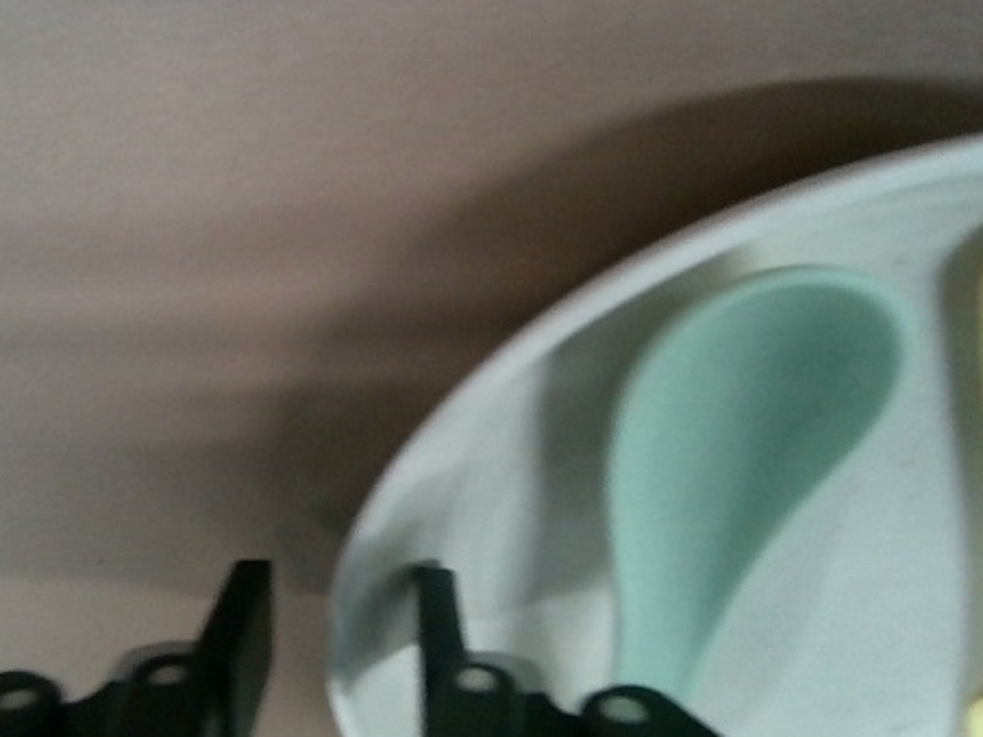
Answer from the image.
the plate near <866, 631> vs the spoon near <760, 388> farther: plate
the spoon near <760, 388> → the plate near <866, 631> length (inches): 3.1
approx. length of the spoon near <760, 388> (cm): 6.3
